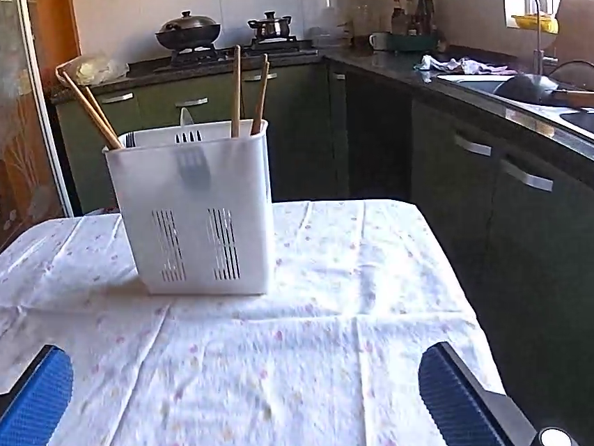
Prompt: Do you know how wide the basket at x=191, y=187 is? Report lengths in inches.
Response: 5.5

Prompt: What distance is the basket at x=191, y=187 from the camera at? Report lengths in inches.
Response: 14.3

